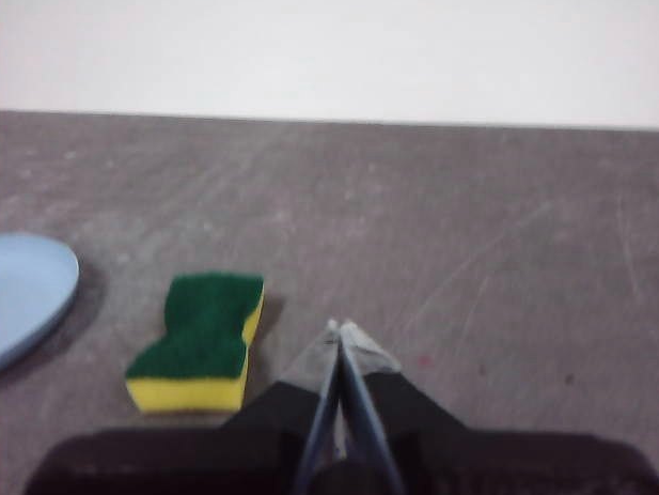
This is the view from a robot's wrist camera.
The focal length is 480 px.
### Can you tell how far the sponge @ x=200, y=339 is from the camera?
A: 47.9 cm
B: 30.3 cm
B

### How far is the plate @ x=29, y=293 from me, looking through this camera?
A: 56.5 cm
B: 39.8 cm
B

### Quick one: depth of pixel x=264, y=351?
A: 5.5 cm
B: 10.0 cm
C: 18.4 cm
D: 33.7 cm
D

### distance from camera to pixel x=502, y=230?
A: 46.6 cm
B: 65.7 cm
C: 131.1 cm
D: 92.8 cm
A

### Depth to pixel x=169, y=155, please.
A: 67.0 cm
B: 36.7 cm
A

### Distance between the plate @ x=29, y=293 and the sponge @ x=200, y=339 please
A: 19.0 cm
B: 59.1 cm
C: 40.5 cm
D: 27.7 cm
A

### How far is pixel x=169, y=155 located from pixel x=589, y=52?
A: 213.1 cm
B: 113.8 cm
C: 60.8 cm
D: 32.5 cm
C

